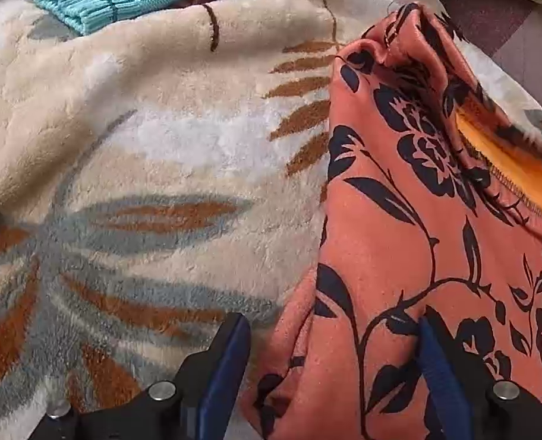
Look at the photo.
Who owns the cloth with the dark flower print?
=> I can't tell from the photo.
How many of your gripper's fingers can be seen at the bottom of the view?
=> Two of your gripper's fingers can be seen.
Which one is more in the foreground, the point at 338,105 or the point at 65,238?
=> the point at 65,238
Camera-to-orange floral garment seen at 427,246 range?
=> around 12.6 cm
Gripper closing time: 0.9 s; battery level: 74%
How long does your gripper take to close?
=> 0.9 s
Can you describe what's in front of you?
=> A coral-orange cloth with a dark floral print lies bunched up on the right, with a brighter orange patch showing at its edge. It rests on a fuzzy cream blanket patterned with grey and brown leaves. A bit of teal ribbed fabric shows at the top left, and your gripper is at the bottom.
